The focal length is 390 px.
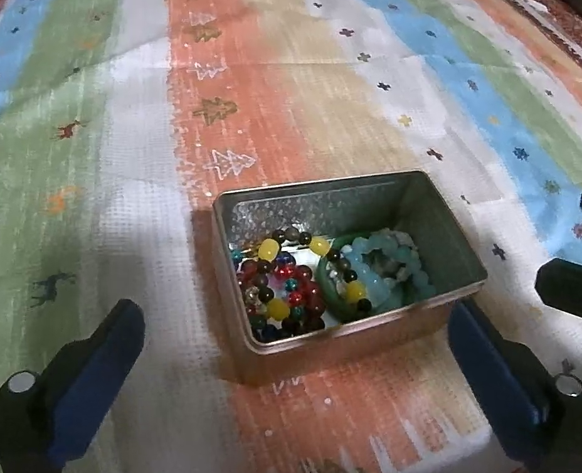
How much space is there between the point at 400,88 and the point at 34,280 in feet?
1.32

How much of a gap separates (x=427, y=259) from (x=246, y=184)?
0.15 meters

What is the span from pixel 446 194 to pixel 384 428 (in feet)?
0.67

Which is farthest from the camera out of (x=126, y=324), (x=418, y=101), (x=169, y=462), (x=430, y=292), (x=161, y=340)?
(x=418, y=101)

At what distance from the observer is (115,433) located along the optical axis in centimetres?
17.4

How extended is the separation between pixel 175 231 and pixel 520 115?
44.4 cm

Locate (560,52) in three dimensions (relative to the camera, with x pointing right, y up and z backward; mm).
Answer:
(602, 391, -627)

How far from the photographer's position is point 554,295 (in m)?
0.11

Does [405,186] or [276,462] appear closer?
[276,462]

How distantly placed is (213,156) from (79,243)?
0.13 m

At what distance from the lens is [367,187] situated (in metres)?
0.24

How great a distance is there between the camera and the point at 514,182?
343 mm

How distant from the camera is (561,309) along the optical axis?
0.365 feet

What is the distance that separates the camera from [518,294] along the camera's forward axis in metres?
0.26

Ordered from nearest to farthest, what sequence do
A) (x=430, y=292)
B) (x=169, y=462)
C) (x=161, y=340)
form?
(x=169, y=462) < (x=161, y=340) < (x=430, y=292)

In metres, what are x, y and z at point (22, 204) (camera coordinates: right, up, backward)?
(-0.212, 0.020, -0.251)

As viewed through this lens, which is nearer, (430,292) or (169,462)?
(169,462)

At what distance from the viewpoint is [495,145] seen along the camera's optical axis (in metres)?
0.38

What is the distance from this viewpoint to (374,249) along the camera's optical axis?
27.1 centimetres

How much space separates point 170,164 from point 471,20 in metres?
0.63

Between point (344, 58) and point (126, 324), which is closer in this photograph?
point (126, 324)

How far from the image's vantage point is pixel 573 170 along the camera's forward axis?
1.253 feet

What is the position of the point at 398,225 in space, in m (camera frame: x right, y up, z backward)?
(0.080, 0.007, -0.279)
